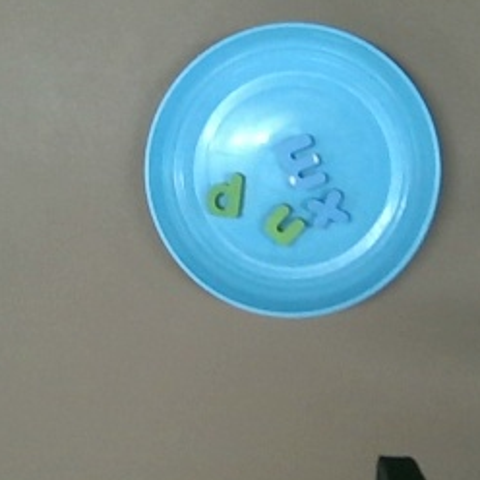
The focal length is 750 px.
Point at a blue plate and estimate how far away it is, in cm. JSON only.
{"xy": [293, 159], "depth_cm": 52.5}
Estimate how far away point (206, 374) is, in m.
0.561
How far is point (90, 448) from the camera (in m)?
0.584
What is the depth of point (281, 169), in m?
0.529
